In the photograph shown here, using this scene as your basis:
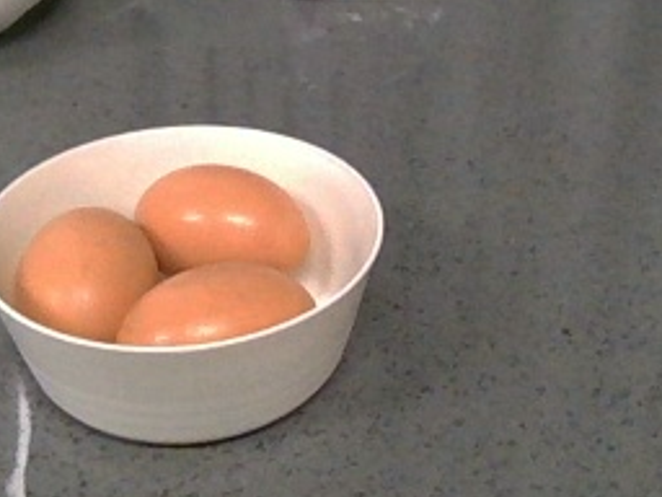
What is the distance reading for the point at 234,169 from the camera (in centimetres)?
33.3

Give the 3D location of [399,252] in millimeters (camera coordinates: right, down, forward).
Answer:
(24, 1, 370)

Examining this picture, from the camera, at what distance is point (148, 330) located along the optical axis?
0.270 meters

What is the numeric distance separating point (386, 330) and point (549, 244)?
79 millimetres

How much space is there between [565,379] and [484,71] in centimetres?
22.8

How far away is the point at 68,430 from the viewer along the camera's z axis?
0.964 feet

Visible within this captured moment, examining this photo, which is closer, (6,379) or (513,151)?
(6,379)

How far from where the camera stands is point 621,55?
51.8 centimetres

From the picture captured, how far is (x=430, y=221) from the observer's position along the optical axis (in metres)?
0.387

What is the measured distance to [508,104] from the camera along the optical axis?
0.470m

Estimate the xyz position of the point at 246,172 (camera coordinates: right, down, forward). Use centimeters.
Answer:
(-2.7, -2.5, 33.2)

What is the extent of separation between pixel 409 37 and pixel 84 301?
30.3 centimetres

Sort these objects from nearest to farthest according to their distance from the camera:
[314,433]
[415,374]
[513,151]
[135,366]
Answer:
[135,366]
[314,433]
[415,374]
[513,151]

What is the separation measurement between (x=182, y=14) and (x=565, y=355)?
0.332 metres

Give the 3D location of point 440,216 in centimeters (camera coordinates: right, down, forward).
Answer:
(4.1, -1.3, 39.0)

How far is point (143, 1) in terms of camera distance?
58.1 centimetres

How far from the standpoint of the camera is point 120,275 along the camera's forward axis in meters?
0.291

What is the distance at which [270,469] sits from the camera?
283mm

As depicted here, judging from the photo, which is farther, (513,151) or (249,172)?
(513,151)

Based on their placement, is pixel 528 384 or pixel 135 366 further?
pixel 528 384

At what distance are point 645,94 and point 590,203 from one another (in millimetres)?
110

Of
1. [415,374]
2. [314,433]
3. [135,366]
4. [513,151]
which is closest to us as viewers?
[135,366]

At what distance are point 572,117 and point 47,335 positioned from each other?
0.922 feet
